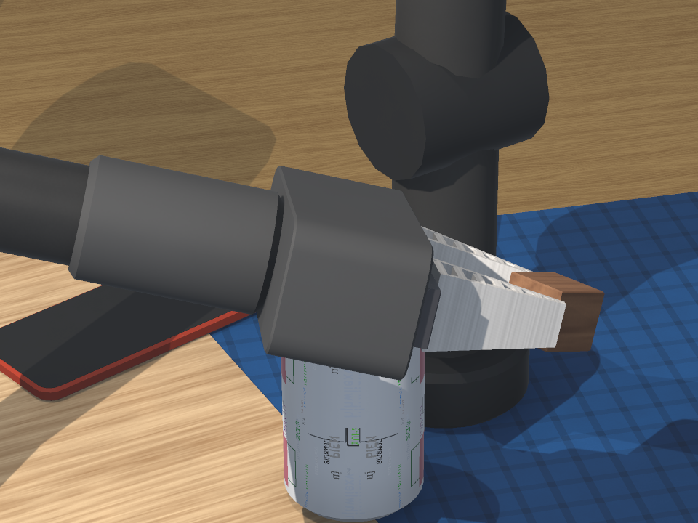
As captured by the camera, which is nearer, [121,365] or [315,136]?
[121,365]

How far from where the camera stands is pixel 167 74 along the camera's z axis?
356.1 centimetres

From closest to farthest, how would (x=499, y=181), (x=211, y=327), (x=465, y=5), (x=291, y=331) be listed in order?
(x=291, y=331) < (x=465, y=5) < (x=211, y=327) < (x=499, y=181)

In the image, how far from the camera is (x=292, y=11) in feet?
12.274

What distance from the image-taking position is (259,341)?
146.1 cm

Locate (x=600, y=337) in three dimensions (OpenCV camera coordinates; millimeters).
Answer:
(145, 44, 1462)

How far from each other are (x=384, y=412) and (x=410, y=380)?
2.1 cm

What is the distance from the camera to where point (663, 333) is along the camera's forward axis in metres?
1.465

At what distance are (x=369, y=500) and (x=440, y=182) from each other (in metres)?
0.170

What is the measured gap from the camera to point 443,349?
96.4cm

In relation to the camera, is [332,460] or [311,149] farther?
[311,149]

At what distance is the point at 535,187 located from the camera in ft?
10.710

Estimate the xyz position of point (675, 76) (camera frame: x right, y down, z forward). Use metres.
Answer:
(0.455, -0.258, 3.544)

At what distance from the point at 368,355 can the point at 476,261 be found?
0.321 feet

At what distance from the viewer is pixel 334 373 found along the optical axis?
125.4 cm

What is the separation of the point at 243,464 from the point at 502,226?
30.1cm

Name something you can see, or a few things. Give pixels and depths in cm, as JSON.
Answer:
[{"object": "phone", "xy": [99, 338], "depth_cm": 144.7}]

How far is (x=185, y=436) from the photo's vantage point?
1374 mm
